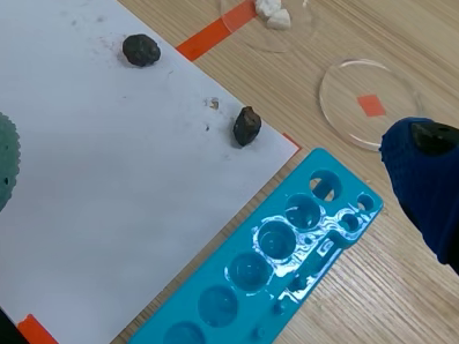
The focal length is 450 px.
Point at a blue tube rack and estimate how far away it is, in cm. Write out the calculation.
Position in the image: (260, 291)
Edge pixels: (211, 256), (284, 327)
Span in the image = sqrt((284 - 211)^2 + (327 - 256)^2) = 102 px
Real span: about 5.0 cm
Depth = focal length * real span / span in the image = 450 * 5.0 / 102 = 22.1 cm
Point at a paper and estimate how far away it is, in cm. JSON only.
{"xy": [65, 103], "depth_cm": 33.5}
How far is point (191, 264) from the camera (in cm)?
29.0
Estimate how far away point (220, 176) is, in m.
0.33
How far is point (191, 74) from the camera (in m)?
0.37
